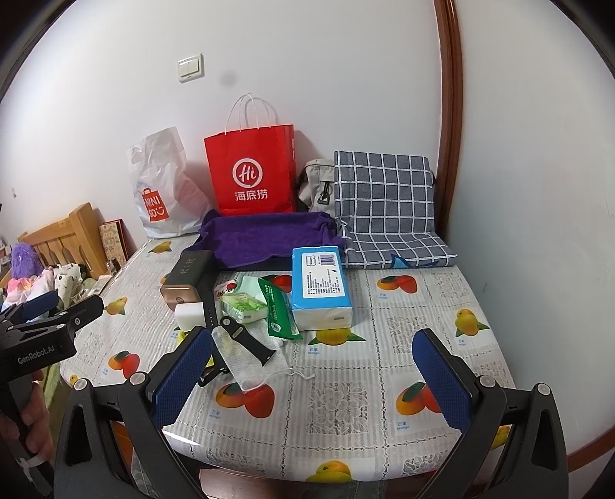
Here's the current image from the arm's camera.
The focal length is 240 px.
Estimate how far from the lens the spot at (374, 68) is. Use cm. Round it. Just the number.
51
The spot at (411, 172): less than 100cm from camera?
yes
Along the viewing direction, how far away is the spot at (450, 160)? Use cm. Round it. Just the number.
62
